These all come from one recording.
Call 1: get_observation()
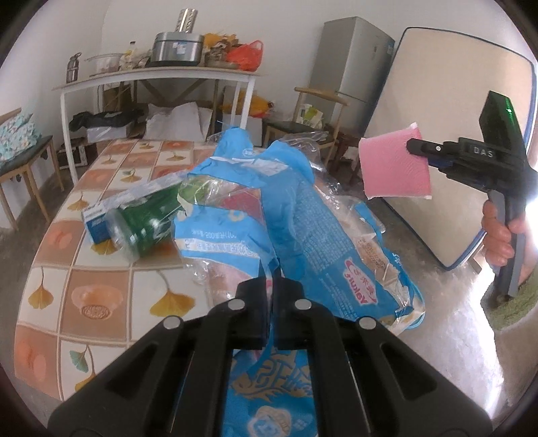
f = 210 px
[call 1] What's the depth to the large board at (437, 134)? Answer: about 1.126 m
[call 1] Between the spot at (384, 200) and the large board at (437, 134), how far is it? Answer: about 0.762 m
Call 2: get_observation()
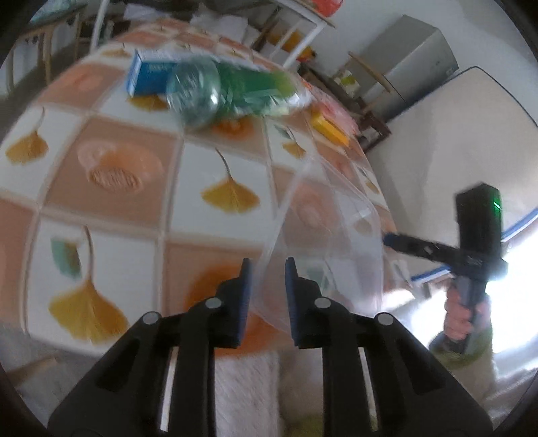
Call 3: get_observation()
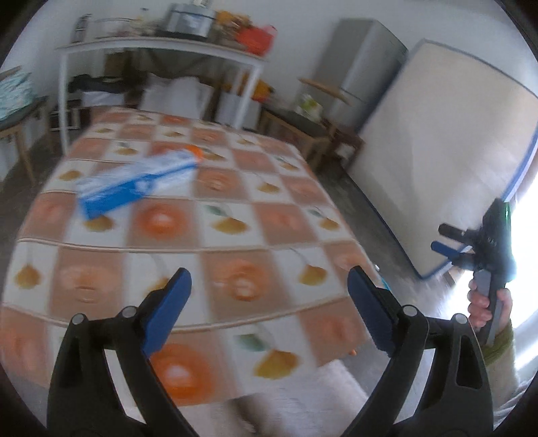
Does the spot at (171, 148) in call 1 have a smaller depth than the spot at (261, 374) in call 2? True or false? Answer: false
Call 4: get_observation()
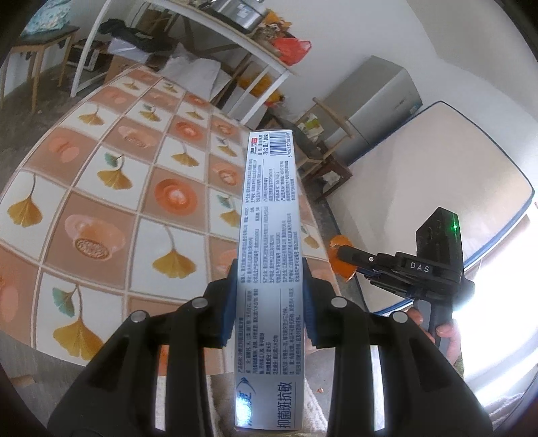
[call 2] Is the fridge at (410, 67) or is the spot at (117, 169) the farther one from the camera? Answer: the fridge at (410, 67)
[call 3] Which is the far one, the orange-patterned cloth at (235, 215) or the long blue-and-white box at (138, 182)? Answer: the orange-patterned cloth
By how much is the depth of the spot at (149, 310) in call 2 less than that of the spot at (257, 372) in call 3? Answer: 0.066 m
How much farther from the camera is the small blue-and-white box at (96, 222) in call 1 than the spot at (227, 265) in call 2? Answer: 0.062 m
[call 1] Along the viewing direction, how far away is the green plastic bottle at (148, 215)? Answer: about 0.210 m
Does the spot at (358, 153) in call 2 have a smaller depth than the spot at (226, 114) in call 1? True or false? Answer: true
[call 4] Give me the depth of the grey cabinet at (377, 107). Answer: about 1.693 m
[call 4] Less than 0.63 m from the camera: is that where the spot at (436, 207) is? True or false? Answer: false
